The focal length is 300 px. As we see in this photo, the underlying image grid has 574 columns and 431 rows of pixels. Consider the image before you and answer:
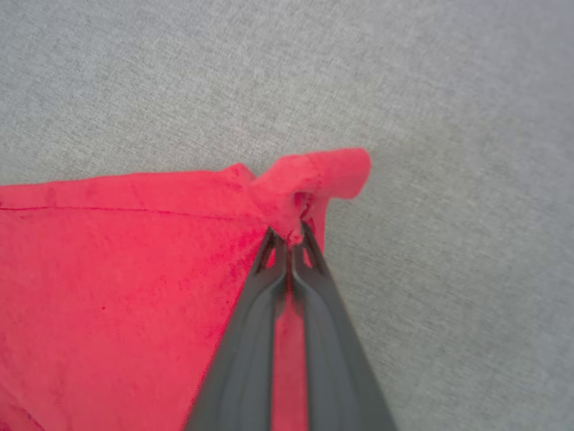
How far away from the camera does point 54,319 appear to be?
0.152 metres

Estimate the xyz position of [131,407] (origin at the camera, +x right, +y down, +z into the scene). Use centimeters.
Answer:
(-8.3, 10.2, 15.1)

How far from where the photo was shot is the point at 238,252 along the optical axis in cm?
14.8

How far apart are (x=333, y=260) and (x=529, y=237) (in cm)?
10.8

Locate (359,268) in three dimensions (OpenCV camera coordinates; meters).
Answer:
(0.038, 0.028, 0.157)

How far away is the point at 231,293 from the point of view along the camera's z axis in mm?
147

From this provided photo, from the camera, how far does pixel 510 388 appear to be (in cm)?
15.4

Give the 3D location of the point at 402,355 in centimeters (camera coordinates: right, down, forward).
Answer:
(6.1, 7.4, 15.5)

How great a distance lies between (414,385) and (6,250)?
0.232m

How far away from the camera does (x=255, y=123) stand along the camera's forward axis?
0.533 feet

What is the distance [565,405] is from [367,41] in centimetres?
23.3

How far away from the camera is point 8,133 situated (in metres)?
0.166

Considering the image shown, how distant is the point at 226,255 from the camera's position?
0.490 feet

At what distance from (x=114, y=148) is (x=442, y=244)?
19.0 cm

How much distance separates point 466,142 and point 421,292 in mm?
87

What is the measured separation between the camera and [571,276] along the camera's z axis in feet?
0.513

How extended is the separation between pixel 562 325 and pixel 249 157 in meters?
0.195

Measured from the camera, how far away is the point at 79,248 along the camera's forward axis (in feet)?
0.502
